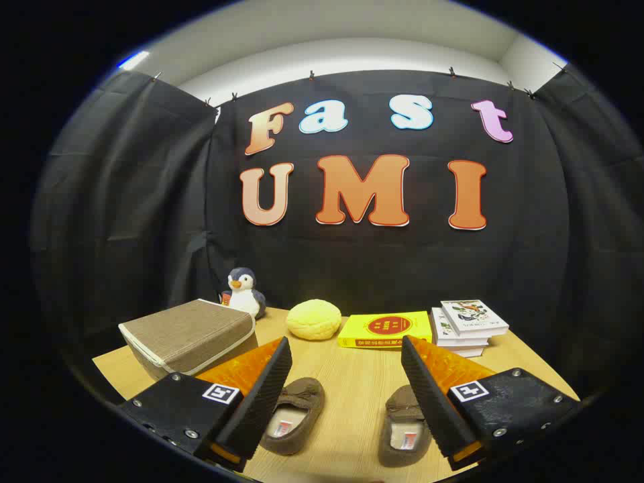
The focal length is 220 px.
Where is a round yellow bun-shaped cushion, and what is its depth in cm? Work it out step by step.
Pixel: (312, 316)
Endpoints: (286, 319), (341, 319)
Size in pixels = 341 - 286 = 55 px
Real size: about 16.1 cm
Distance = focal length * real size / size in pixels = 220 * 16.1 / 55 = 64.4 cm
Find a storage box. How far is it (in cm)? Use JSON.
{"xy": [188, 337], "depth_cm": 27.5}
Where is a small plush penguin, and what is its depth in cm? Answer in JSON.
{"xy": [247, 300], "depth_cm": 69.2}
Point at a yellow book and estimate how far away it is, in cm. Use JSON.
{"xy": [376, 331], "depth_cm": 58.7}
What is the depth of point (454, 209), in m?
0.742
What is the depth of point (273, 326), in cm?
67.9
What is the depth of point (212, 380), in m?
0.075
